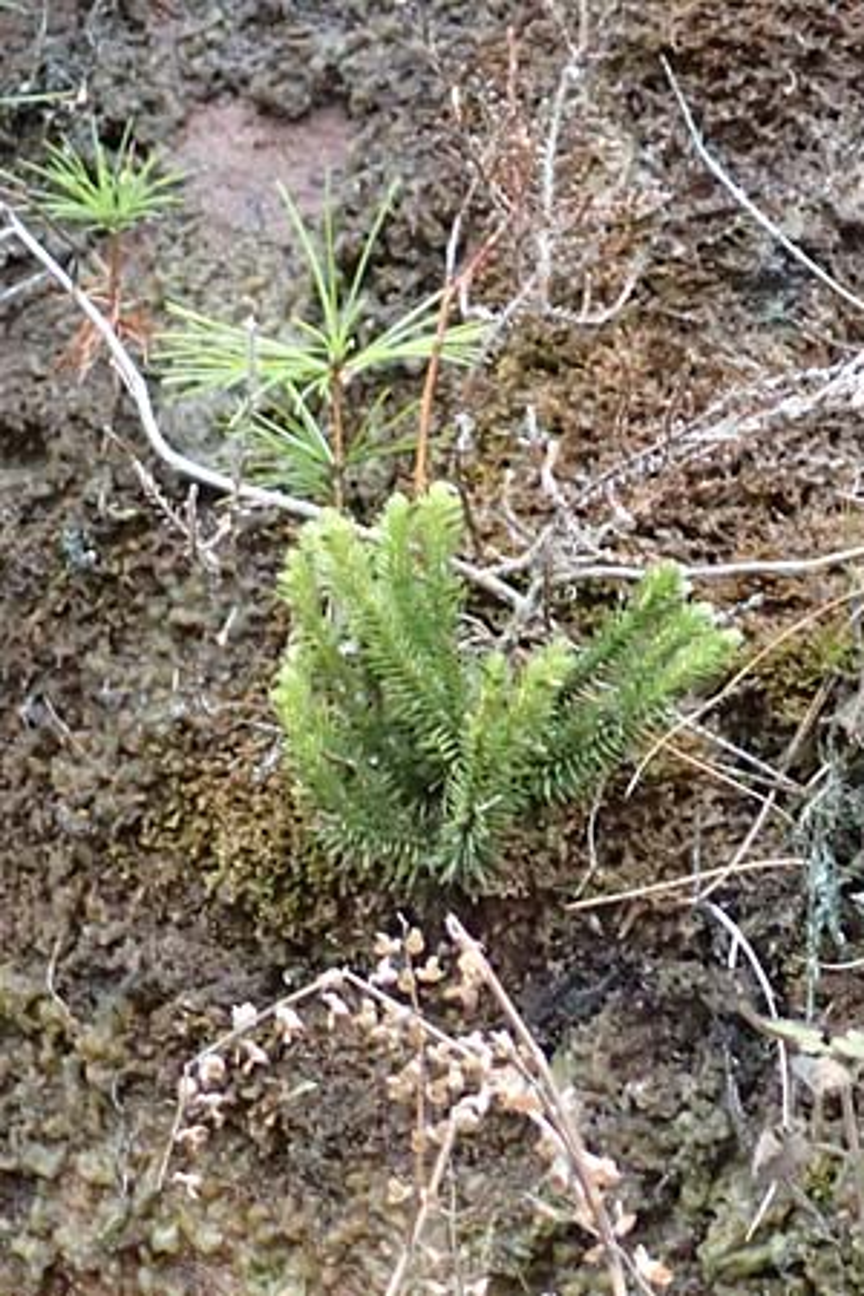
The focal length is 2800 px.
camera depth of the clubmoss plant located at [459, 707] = 19.5 inches.
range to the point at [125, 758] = 21.6 inches.
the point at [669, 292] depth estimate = 22.5 inches.
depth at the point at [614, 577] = 20.9 inches.
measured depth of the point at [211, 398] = 22.6 inches.
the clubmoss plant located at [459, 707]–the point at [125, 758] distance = 3.3 inches.
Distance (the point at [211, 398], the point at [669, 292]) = 3.8 inches.
